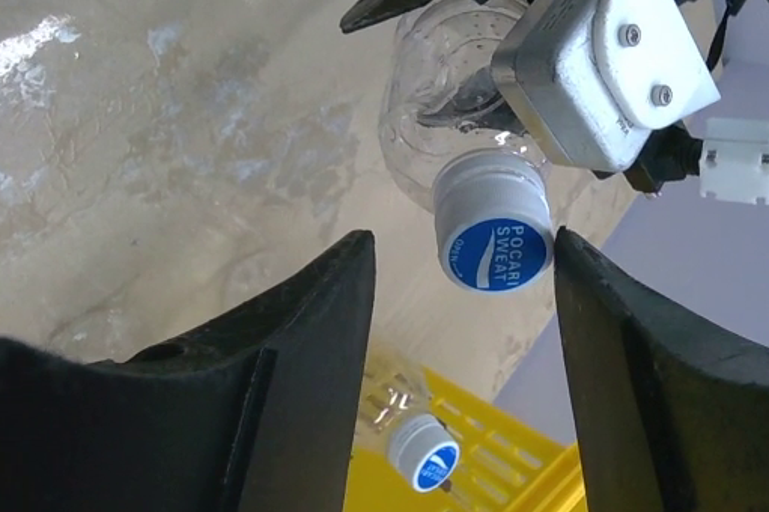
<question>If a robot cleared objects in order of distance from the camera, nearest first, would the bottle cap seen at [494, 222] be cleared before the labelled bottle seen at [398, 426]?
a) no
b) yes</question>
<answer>b</answer>
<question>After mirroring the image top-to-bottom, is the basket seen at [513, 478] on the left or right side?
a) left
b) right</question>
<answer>b</answer>
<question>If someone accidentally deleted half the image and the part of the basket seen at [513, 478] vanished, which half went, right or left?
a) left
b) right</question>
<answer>b</answer>
